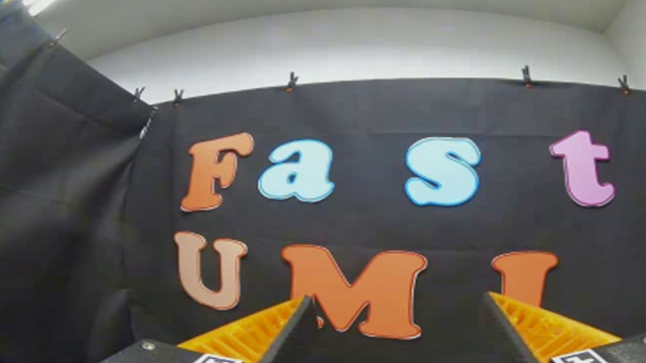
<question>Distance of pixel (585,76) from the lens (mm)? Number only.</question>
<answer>1921</answer>
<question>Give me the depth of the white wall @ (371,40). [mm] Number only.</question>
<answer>2380</answer>
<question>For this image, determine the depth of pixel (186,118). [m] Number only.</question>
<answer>1.193</answer>
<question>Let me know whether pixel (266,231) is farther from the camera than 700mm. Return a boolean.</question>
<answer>true</answer>
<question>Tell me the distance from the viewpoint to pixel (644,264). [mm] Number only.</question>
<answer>583</answer>
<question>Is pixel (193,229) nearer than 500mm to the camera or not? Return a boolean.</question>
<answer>false</answer>
